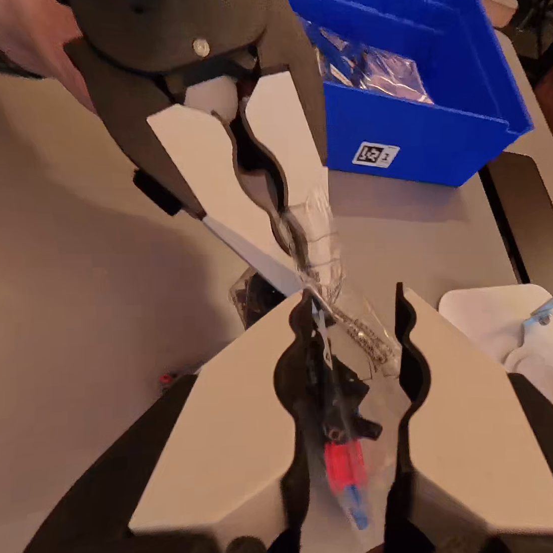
the surface at (43,174) distance to camera ... 0.36 meters.
the surface at (352,268) depth (from camera) ... 0.38 meters.
the surface at (88,163) depth from viewpoint ... 0.37 meters.
